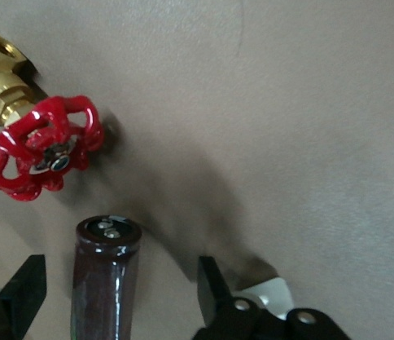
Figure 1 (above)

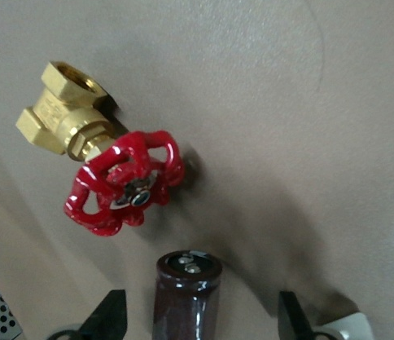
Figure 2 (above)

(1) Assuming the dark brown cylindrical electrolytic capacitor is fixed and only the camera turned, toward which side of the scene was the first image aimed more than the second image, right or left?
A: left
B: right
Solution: B
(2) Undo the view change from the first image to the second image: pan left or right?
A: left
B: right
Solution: B
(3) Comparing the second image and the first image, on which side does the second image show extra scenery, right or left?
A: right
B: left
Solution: B
